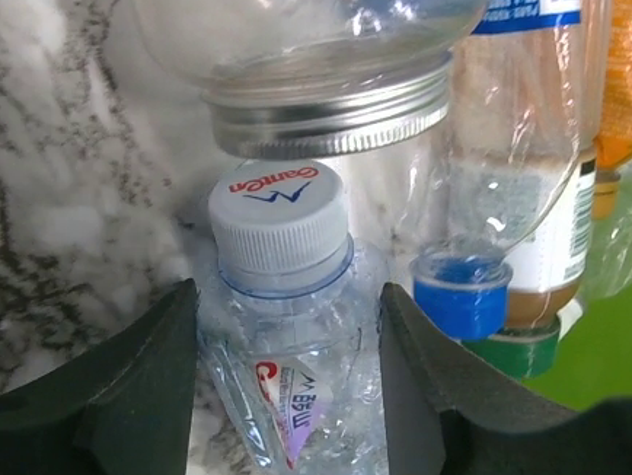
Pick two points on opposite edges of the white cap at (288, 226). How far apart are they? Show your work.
Actual size ≈ 3.0 cm
Endpoints: (213, 229), (347, 224)
Size in the image = √((347 - 213)² + (229 - 224)²) = 134 px
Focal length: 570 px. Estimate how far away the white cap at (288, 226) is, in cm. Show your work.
Depth = focal length · actual size / size in the image = 570 · 3.0 / 134 = 12.8 cm
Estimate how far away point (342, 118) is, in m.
0.104
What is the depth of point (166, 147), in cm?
14.2
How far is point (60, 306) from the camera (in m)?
0.131
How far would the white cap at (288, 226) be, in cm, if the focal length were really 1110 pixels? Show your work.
Depth = focal length · actual size / size in the image = 1110 · 3.0 / 134 = 24.9 cm
